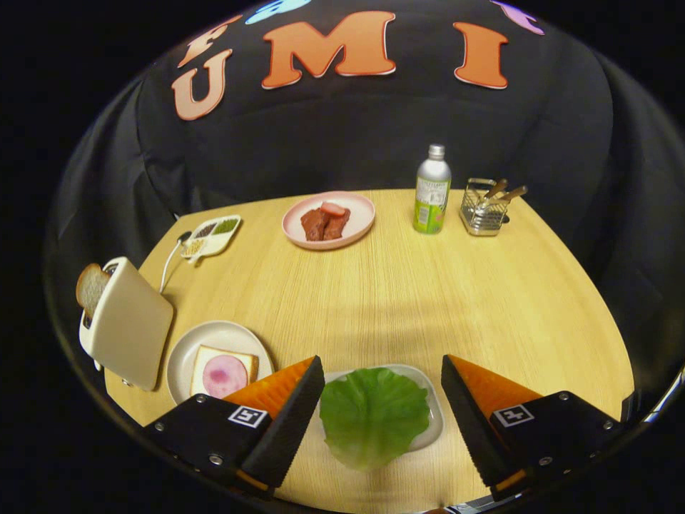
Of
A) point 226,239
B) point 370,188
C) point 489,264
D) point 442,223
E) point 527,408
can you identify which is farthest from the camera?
point 370,188

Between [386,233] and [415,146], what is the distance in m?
0.322

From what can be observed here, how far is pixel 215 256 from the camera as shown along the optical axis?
0.485 m

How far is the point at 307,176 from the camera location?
0.685 m

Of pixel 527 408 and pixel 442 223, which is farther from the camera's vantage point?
pixel 442 223

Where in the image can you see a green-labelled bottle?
[432,191]

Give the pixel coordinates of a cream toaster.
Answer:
(128, 324)

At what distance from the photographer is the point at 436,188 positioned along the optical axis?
0.363 m

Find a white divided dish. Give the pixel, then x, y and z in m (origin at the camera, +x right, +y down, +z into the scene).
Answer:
(212, 236), at (-0.336, -0.061, 0.532)

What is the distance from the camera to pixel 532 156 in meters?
0.466

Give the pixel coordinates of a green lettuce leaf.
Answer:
(372, 416)

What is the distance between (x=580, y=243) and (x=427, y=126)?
66.4 cm

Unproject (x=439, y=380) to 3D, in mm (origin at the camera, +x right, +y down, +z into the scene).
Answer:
(106, 164, 217)

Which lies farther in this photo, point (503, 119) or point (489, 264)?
point (503, 119)

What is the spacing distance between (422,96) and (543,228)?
1.585 ft

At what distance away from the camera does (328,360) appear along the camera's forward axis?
26.7 centimetres

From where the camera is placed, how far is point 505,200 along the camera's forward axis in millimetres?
357

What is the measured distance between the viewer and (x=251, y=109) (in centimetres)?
52.0

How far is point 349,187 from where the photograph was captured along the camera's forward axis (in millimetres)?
686

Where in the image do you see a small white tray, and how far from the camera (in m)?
[434, 418], 0.179 m

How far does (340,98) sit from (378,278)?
528 mm

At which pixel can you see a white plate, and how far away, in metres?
[216,341], 0.302 metres

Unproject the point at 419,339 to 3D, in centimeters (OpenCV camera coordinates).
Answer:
(9.5, 12.0, 26.7)
